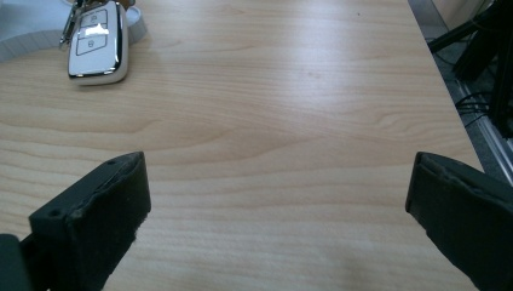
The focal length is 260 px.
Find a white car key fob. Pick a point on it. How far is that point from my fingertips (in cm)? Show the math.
Where the fingertips would meet: at (276, 160), depth ≈ 11.2 cm
White car key fob: at (98, 46), depth ≈ 19.2 cm
Ahead = object depth - fingertip depth = 19.2 - 11.2 = 8.0 cm
Right of the fingertips ≈ -12.4 cm
Down from the fingertips ≈ -7.9 cm
Distance = sqrt(ahead^2 + right^2 + down^2) = sqrt(8.0^2 + (-12.4)^2 + (-7.9)^2) = 16.7 cm
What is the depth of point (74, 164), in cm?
15.4
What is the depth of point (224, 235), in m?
0.125
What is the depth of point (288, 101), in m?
0.183
